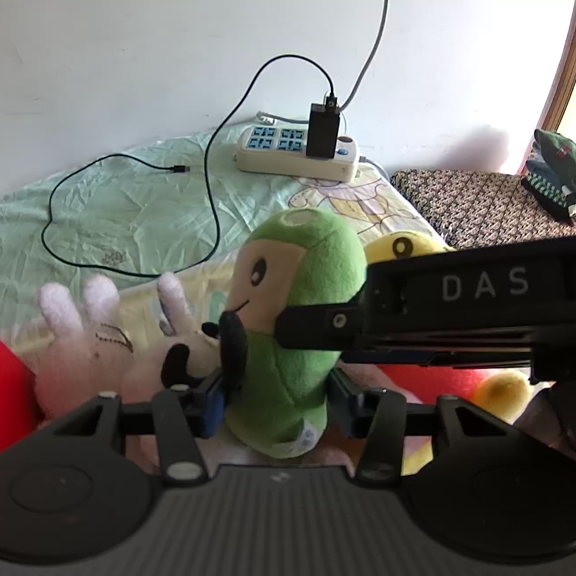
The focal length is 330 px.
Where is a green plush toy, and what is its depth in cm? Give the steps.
Pixel: (303, 257)
Edges: (253, 448), (316, 209)
Apparent span = sqrt((316 - 253)^2 + (448 - 209)^2) = 247 px
Actual span: about 11.9 cm
Distance = focal length * actual span / apparent span = 330 * 11.9 / 247 = 15.9 cm
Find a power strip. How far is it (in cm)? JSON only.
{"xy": [266, 149], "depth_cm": 40.5}
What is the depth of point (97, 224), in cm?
34.9
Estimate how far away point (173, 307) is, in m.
0.204
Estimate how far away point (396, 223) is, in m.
0.375
